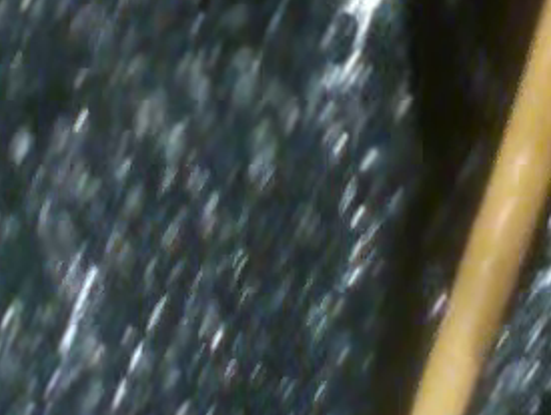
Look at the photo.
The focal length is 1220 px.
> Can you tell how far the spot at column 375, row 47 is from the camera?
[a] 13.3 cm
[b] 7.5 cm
[a]
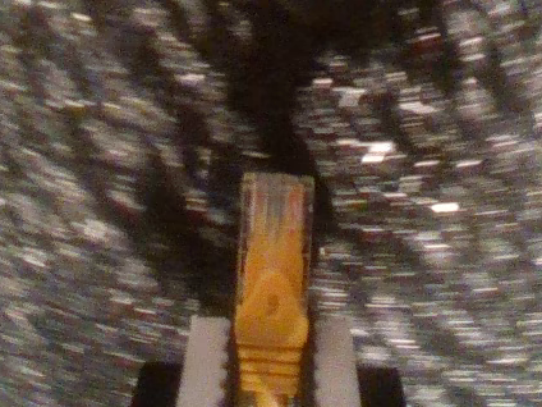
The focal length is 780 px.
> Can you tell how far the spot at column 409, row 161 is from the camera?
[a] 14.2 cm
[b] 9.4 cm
[a]
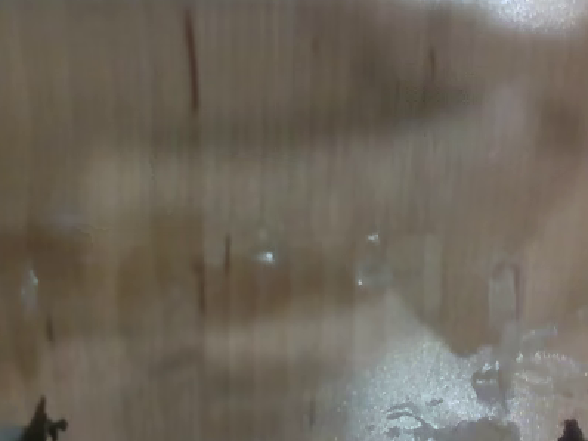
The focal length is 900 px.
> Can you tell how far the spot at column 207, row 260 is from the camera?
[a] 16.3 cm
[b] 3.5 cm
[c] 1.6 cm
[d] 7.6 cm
[a]
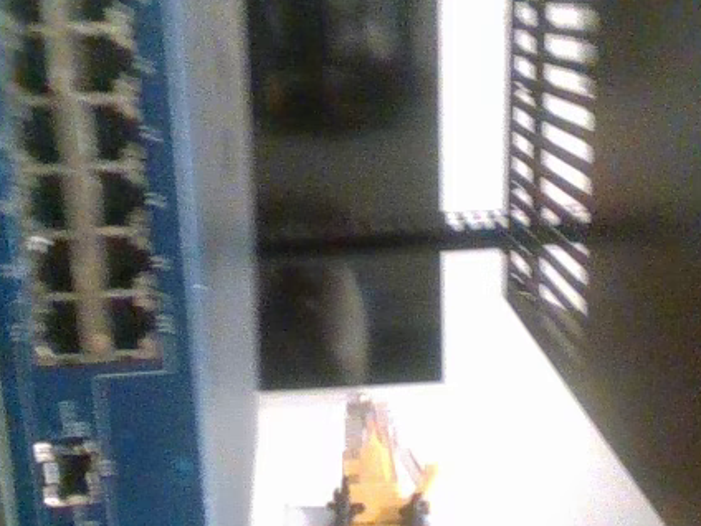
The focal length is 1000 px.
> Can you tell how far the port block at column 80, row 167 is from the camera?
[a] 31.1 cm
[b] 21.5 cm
[b]
